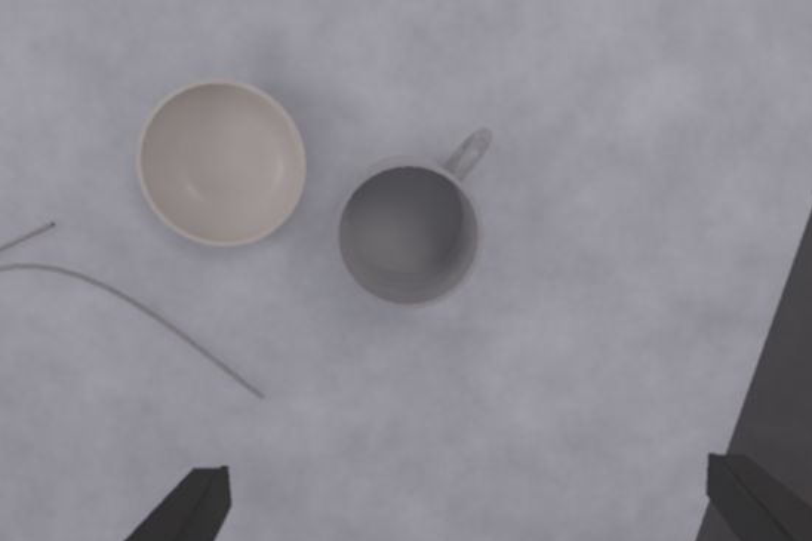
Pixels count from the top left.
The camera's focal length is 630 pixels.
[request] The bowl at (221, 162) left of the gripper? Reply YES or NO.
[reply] YES.
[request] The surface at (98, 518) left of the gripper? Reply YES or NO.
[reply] YES.
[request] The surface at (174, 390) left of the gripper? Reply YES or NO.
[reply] YES.
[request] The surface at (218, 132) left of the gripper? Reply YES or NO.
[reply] YES.
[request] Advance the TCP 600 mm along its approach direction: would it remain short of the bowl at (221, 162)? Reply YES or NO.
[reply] NO.
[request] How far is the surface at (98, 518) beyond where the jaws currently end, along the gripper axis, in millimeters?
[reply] About 297 mm.
